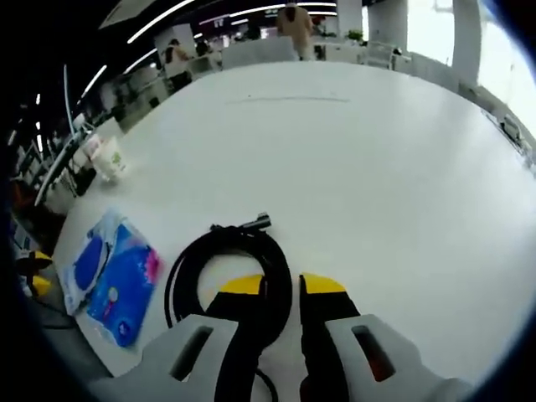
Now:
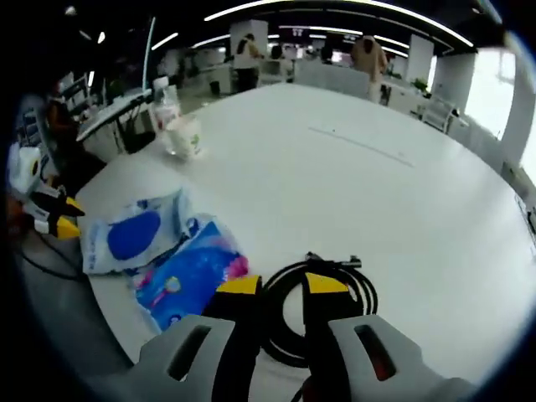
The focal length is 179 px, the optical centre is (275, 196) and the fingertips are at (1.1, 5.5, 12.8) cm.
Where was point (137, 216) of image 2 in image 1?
[87, 246]
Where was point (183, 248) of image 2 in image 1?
[110, 257]
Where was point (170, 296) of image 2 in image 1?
[114, 305]
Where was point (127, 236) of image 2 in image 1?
[84, 267]
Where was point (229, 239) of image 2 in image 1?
[140, 237]
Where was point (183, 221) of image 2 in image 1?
[111, 234]
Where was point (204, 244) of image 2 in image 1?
[124, 248]
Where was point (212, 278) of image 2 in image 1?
[137, 277]
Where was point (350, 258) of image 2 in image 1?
[257, 216]
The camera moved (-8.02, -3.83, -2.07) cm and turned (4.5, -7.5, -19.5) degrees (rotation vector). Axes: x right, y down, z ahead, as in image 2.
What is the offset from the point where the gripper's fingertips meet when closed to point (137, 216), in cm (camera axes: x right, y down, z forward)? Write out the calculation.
Same point in image 1: (87, 246)
Lens distortion: too large to triangulate
Estimated depth ≈ 21.0 cm
Right of the camera ≈ -21.0 cm
Down from the camera ≈ 3.0 cm
From the fingertips = (right, down, depth) − fingertips = (-21.0, 3.0, 21.0) − (1.1, 5.5, 12.8) = (-22.1, -2.5, 8.2) cm
Between the fingers? no
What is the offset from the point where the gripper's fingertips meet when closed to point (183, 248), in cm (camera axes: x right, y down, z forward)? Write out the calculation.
Same point in image 1: (110, 257)
Lens distortion: too large to triangulate
Estimated depth ≈ 16.5 cm
Right of the camera ≈ -9.7 cm
Down from the camera ≈ 5.4 cm
From the fingertips = (right, down, depth) − fingertips = (-9.7, 5.4, 16.5) − (1.1, 5.5, 12.8) = (-10.8, -0.1, 3.7) cm
Between the fingers? no
